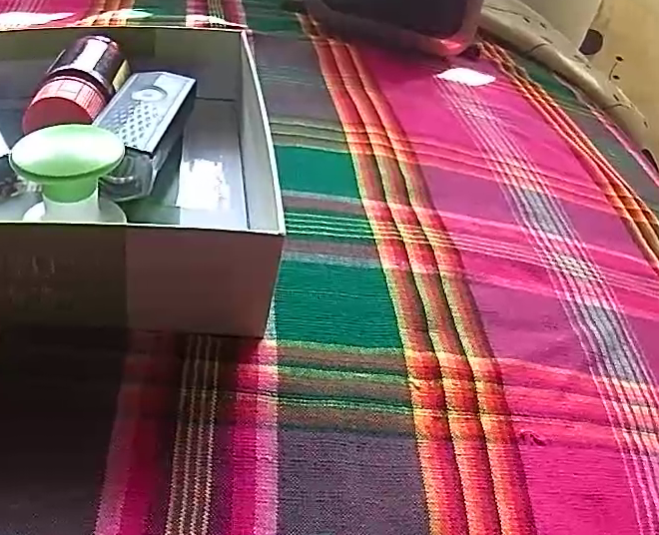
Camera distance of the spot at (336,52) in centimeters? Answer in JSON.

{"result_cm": 35.7}

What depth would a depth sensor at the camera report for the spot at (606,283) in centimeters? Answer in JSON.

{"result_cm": 23.2}

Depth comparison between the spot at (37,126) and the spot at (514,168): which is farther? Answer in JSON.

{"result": "spot at (514,168)"}

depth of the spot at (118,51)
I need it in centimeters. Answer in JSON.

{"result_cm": 23.2}

